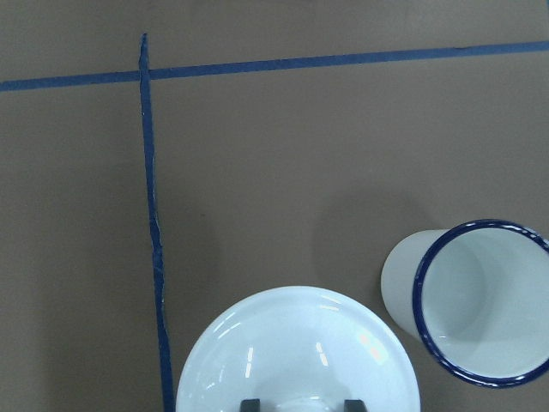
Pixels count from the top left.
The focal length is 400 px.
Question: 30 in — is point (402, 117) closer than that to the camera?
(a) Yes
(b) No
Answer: (a)

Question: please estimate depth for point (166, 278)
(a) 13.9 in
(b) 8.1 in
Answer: (a)

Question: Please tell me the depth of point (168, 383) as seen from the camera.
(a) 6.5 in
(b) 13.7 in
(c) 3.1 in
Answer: (b)

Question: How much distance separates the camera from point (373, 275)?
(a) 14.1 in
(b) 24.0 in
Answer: (a)

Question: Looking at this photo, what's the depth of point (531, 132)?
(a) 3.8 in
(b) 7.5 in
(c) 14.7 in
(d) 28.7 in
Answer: (c)

